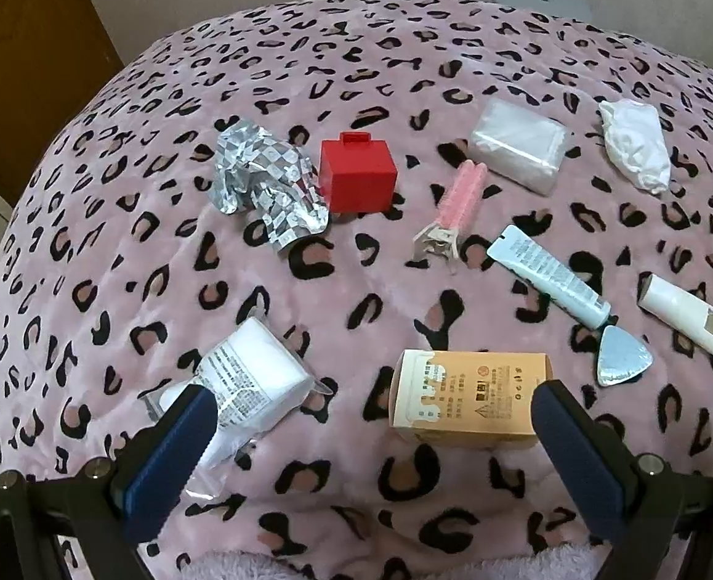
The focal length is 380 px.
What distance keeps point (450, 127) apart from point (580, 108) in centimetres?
15.8

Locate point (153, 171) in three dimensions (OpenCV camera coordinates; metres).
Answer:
(-0.215, -0.121, 0.343)

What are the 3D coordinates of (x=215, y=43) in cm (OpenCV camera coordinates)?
(-24.2, -40.6, 50.5)

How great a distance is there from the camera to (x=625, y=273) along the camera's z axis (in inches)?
9.89

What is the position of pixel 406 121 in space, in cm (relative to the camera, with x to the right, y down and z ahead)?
(4.6, -15.8, 33.1)

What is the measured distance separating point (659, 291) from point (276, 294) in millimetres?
292

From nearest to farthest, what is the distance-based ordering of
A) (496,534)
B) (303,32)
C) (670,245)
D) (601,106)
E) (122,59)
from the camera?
(496,534) < (670,245) < (601,106) < (303,32) < (122,59)

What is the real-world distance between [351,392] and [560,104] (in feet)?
1.16

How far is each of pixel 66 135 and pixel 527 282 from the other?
0.64 m

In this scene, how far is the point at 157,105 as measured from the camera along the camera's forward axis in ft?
1.34

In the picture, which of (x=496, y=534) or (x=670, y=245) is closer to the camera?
(x=496, y=534)

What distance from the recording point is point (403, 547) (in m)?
0.20

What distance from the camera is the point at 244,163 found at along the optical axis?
27.0 centimetres

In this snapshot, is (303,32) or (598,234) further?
(303,32)

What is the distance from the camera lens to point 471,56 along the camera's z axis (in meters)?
0.39

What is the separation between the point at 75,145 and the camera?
0.40m

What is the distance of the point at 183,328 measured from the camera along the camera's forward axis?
26.8cm

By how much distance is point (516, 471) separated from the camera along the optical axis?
0.21 m

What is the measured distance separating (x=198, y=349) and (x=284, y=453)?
10.0cm

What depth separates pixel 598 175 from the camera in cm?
29.0

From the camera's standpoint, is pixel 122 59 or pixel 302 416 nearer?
pixel 302 416

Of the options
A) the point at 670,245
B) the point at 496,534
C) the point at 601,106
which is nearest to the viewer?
the point at 496,534

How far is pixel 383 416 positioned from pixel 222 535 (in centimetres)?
13.9
